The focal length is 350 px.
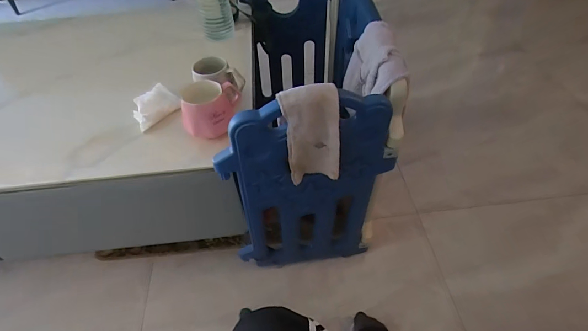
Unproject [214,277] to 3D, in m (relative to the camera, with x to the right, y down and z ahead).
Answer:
(-0.222, 0.313, 0.969)

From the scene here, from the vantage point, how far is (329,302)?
0.888m

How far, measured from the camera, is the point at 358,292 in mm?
901

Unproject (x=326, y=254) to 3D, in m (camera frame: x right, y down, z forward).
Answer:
(0.087, 0.239, 0.928)

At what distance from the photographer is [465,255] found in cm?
104.1

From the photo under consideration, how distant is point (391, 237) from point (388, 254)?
0.061 meters

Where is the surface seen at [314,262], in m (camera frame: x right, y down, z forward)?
(0.056, 0.270, 0.958)

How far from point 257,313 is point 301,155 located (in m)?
0.263

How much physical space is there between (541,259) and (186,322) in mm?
943

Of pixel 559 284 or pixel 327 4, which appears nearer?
pixel 559 284

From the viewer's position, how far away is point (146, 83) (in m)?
0.896

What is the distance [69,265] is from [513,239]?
1.253 meters

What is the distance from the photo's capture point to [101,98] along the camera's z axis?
87.0 cm

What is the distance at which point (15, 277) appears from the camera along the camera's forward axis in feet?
3.209

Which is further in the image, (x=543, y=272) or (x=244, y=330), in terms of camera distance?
(x=543, y=272)

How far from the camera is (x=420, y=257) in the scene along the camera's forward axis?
0.927 metres

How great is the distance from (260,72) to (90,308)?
0.916 metres

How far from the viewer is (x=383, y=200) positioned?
3.468ft

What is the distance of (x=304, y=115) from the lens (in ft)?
1.737

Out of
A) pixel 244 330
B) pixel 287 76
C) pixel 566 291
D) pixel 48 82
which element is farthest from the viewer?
pixel 287 76

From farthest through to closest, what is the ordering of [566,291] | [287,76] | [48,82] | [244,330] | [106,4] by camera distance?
[106,4]
[287,76]
[48,82]
[566,291]
[244,330]

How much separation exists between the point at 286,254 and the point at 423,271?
0.358 metres

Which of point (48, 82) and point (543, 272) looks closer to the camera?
point (543, 272)
